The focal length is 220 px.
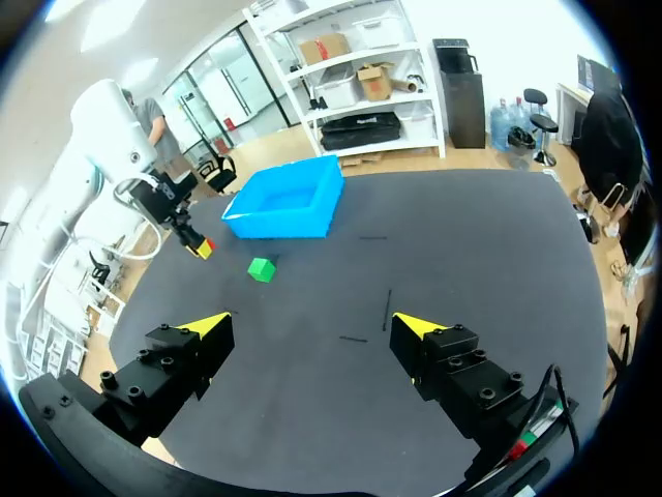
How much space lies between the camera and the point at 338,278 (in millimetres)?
323

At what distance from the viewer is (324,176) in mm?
382

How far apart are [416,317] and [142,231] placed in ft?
11.803

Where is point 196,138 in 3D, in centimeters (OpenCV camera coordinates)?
(-243.1, -203.6, 348.7)

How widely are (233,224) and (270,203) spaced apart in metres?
0.127

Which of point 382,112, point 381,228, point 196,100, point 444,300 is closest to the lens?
point 444,300

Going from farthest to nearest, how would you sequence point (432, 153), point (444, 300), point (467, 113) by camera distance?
point (432, 153) > point (467, 113) > point (444, 300)

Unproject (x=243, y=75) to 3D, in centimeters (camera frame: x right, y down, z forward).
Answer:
(-130.2, -286.7, 280.7)

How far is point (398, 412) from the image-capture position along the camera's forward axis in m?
0.170

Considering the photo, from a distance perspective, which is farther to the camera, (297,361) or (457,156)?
(457,156)

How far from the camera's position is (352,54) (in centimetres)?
107.8

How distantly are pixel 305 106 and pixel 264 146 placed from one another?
0.932 meters

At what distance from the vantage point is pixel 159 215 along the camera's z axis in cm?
28.7

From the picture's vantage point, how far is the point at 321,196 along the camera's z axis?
358 mm

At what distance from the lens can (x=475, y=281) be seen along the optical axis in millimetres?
230

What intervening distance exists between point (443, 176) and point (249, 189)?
16.95 inches

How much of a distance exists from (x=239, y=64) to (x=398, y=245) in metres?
4.085

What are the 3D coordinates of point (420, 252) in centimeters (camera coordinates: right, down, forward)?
(14.7, 1.6, 29.5)

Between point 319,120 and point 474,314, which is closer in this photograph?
point 474,314

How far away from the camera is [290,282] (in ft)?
1.155

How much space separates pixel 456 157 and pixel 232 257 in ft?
5.887

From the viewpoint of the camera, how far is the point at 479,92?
3.390 ft

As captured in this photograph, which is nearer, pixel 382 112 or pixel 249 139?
pixel 382 112
